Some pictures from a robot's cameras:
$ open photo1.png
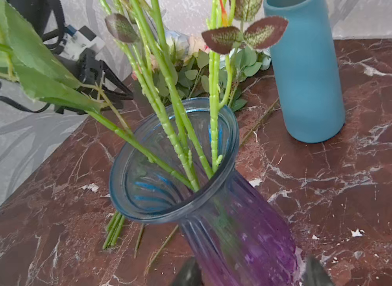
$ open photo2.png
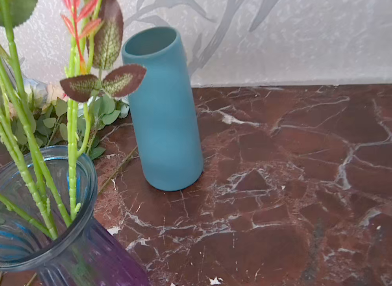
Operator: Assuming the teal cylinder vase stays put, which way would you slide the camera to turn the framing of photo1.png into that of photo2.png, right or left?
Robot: right
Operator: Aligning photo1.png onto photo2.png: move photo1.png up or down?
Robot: down
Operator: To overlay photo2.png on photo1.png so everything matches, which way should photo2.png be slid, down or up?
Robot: up
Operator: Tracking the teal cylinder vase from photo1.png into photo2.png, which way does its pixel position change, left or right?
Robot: left
